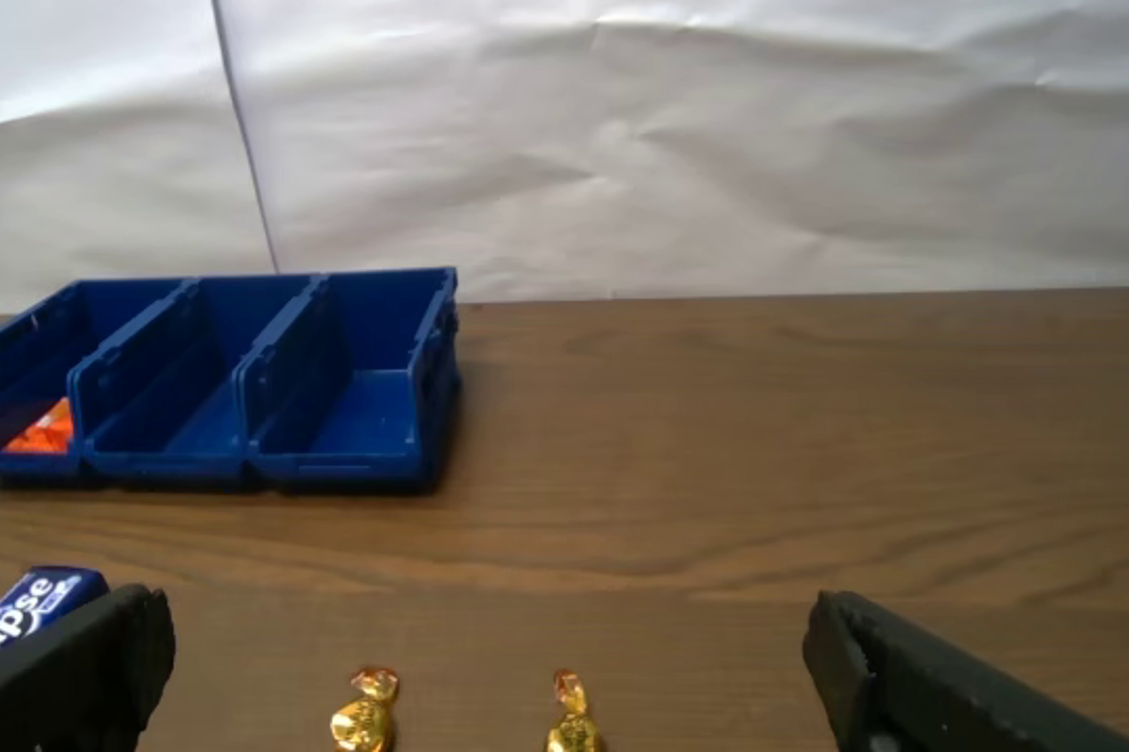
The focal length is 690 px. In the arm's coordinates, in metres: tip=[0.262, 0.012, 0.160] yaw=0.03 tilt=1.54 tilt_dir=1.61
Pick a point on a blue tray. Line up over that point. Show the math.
Blue tray: at (274, 379)
Where the gripper would land: below the picture
Offset right in the picture ≈ -0.145 m
Offset up in the picture ≈ 0.272 m
Picture right, in the arm's axes = (cos(yaw), sin(yaw)) = (cos(0.03), sin(0.03)) = (1.000, 0.030)
Picture up, in the arm's axes = (-sin(yaw), cos(yaw)) = (-0.030, 1.000)
Move = offset right × picture right + offset up × picture up = -0.145 × (1.000, 0.030) + 0.272 × (-0.030, 1.000) = (-0.153, 0.268) m
New position = tip + move = (0.262, 0.012) + (-0.153, 0.268) = (0.109, 0.280) m
Length of the move = √((-0.153)² + 0.268²) = 0.309 m
Lined up before the move (within 0.02 m)? 0.309 ≥ 0.02, so no
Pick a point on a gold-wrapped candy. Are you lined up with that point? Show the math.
Gold-wrapped candy: at (362, 721)
Where the gripper would land: below the picture
Offset right in the picture ≈ -0.067 m
Offset up in the picture ≈ 0.090 m
Picture right, in the arm's axes = (cos(yaw), sin(yaw)) = (cos(0.03), sin(0.03)) = (1.000, 0.030)
Picture up, in the arm's axes = (-sin(yaw), cos(yaw)) = (-0.030, 1.000)
Move = offset right × picture right + offset up × picture up = -0.067 × (1.000, 0.030) + 0.090 × (-0.030, 1.000) = (-0.070, 0.088) m
New position = tip + move = (0.262, 0.012) + (-0.070, 0.088) = (0.192, 0.100) m
Length of the move = √((-0.070)² + 0.088²) = 0.112 m
Lined up (within 0.02 m)? 0.112 ≥ 0.02, so no
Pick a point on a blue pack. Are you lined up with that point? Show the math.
Blue pack: at (51, 592)
Where the gripper would land: below the picture
Offset right in the picture ≈ -0.222 m
Offset up in the picture ≈ 0.147 m
Picture right, in the arm's axes = (cos(yaw), sin(yaw)) = (cos(0.03), sin(0.03)) = (1.000, 0.030)
Picture up, in the arm's axes = (-sin(yaw), cos(yaw)) = (-0.030, 1.000)
Move = offset right × picture right + offset up × picture up = -0.222 × (1.000, 0.030) + 0.147 × (-0.030, 1.000) = (-0.226, 0.140) m
New position = tip + move = (0.262, 0.012) + (-0.226, 0.140) = (0.036, 0.152) m
Length of the move = √((-0.226)² + 0.140²) = 0.266 m
Lined up (within 0.02 m)? 0.266 ≥ 0.02, so no
